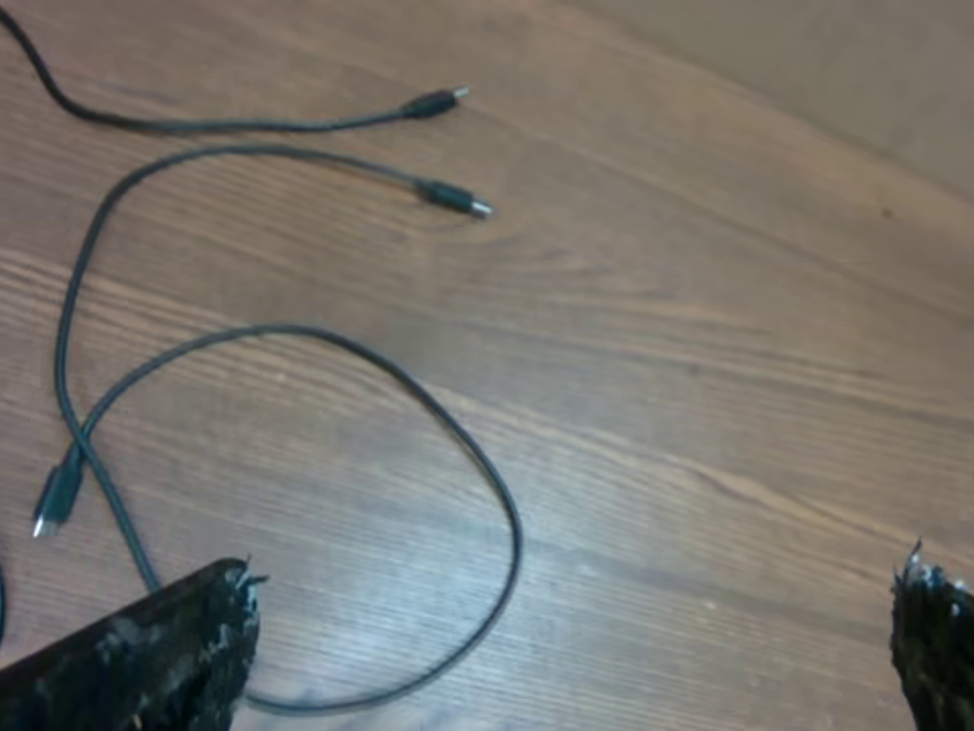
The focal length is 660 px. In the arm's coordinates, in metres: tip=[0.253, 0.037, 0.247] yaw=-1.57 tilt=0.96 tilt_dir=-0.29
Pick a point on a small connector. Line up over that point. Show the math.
Small connector: pixel (57, 500)
Spot straight below the gripper: (373, 654)
Gap right in the picture ≈ -0.144 m
Gap up in the picture ≈ 0.059 m
Picture right, in the arm's axes = (cos(yaw), sin(yaw)) = (cos(-1.57), sin(-1.57)) = (0.001, -1.000)
Picture up, in the arm's axes = (-sin(yaw), cos(yaw)) = (1.000, 0.001)
Move = gap right × picture right + gap up × picture up = -0.144 × (0.001, -1.000) + 0.059 × (1.000, 0.001) = (0.059, 0.144) m
Goal = tip + move = (0.253, 0.037) + (0.059, 0.144) = (0.312, 0.181) m
Length of the move = √(0.059² + 0.144²) = 0.156 m
Lined up before the move (within 0.02 m)? 0.156 ≥ 0.02, so no
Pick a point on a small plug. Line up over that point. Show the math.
Small plug: pixel (449, 195)
Spot straight below the gripper: (373, 654)
Gap right in the picture ≈ 0.008 m
Gap up in the picture ≈ 0.270 m
Picture right, in the arm's axes = (cos(yaw), sin(yaw)) = (cos(-1.57), sin(-1.57)) = (0.001, -1.000)
Picture up, in the arm's axes = (-sin(yaw), cos(yaw)) = (1.000, 0.001)
Move = gap right × picture right + gap up × picture up = 0.008 × (0.001, -1.000) + 0.270 × (1.000, 0.001) = (0.270, -0.008) m
Goal = tip + move = (0.253, 0.037) + (0.270, -0.008) = (0.523, 0.029) m
Length of the move = √(0.270² + (-0.008)²) = 0.270 m
Lined up before the move (within 0.02 m)? 0.270 ≥ 0.02, so no
